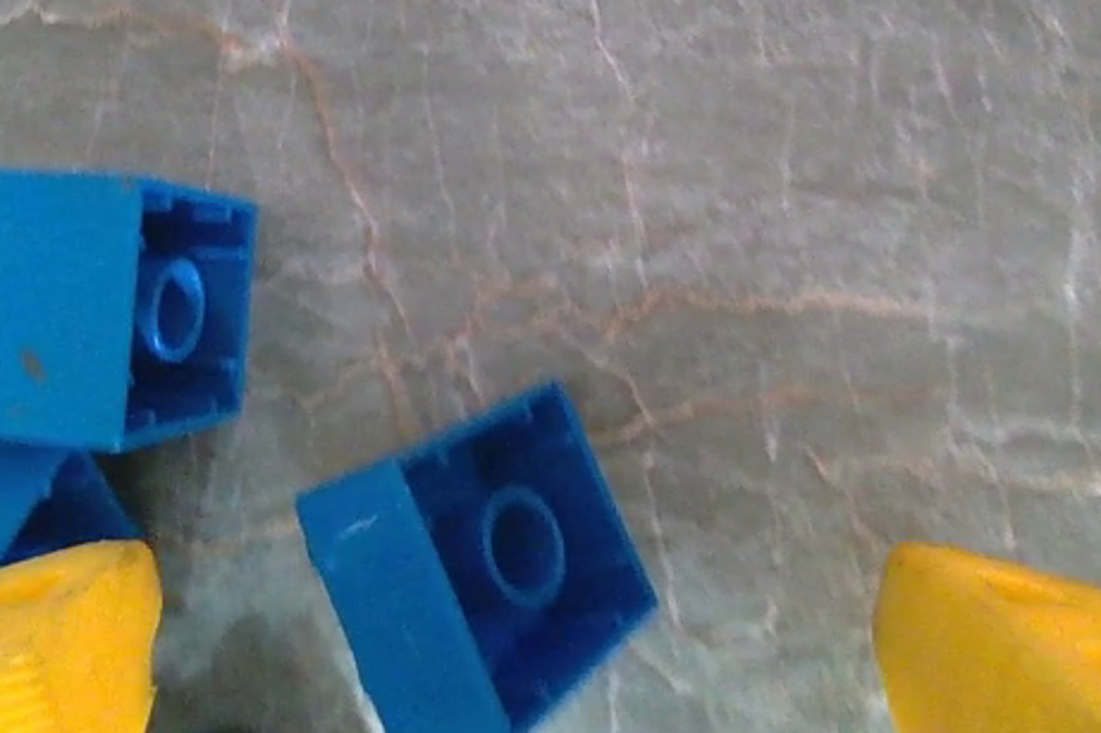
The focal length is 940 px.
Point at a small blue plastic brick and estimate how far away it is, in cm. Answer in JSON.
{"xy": [476, 562], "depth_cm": 10.2}
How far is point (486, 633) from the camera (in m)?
0.102
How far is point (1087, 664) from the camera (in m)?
0.068
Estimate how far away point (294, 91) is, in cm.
13.9
